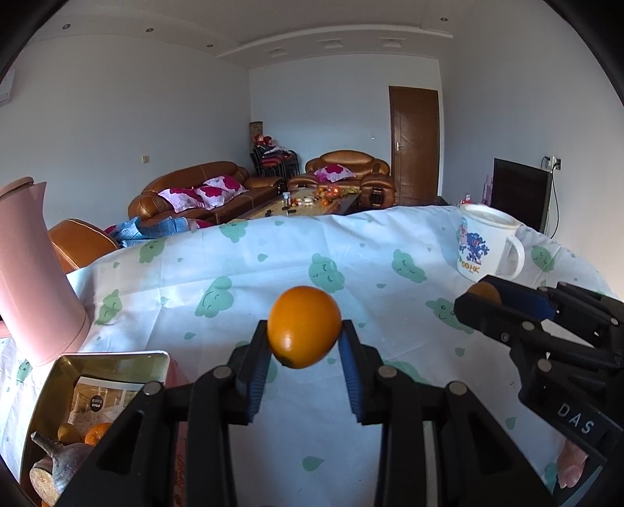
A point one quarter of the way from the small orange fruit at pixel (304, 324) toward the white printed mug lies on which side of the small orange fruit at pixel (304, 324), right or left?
Right
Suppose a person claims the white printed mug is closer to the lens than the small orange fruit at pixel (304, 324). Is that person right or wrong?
Wrong
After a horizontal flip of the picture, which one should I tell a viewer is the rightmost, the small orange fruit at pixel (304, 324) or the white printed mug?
The small orange fruit
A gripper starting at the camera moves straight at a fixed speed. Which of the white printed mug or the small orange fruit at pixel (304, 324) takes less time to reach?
The small orange fruit
